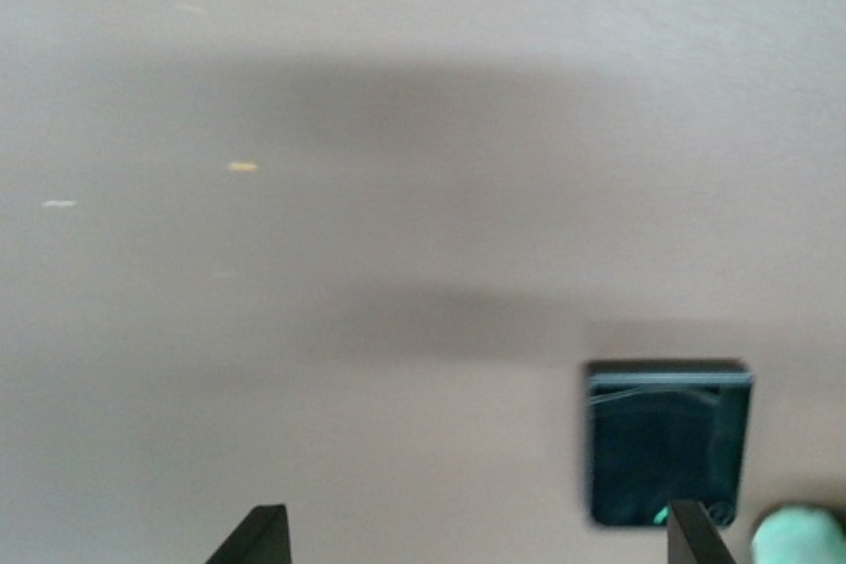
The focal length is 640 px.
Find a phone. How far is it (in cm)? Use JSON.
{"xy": [667, 440], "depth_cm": 28.4}
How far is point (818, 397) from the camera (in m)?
0.288
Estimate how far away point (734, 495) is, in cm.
29.2
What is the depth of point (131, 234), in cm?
27.2
